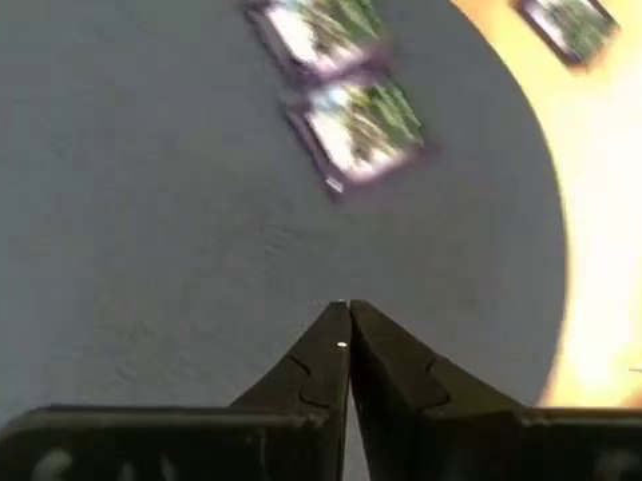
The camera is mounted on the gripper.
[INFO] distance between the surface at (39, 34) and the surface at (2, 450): 25 centimeters
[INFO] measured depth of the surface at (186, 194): 23 centimeters
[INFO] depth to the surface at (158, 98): 23 centimeters
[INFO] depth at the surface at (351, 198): 26 centimeters
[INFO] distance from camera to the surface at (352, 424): 23 centimeters
